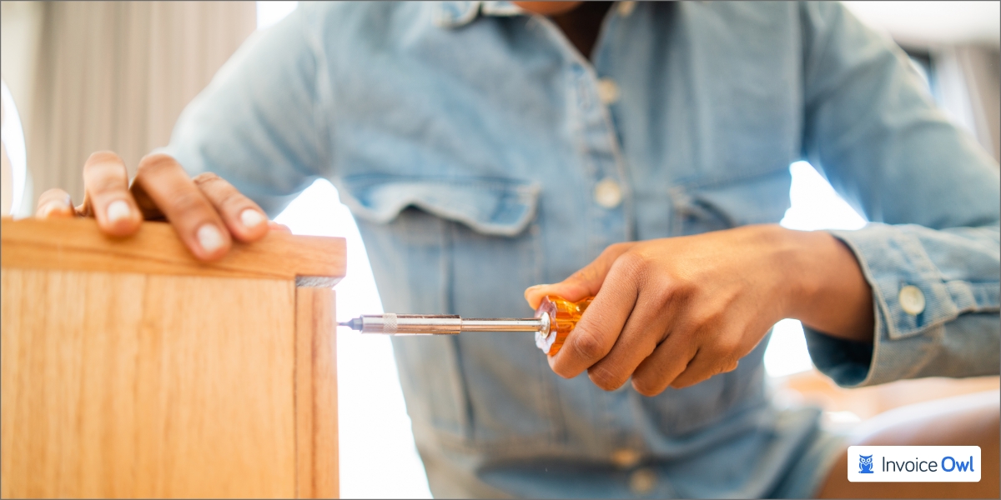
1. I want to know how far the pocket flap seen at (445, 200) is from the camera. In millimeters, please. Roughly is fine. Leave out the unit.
542
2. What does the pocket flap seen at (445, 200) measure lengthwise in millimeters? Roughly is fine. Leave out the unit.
139
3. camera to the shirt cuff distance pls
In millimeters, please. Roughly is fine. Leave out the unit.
456
